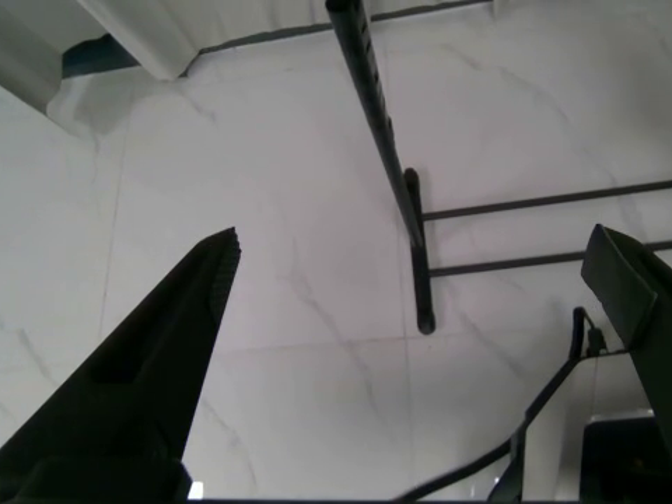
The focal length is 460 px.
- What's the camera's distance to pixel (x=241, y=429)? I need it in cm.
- Approximately 106.7 cm.
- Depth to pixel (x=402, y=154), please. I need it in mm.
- Estimated at 1149 mm.
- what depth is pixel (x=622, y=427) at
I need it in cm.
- Pixel (x=622, y=427) sits about 67.5 cm away.
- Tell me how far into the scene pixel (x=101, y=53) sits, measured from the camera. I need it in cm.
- Roughly 145.0 cm.
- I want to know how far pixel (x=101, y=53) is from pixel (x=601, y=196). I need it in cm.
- Estimated: 147.7 cm.
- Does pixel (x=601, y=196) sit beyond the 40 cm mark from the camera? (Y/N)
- Y
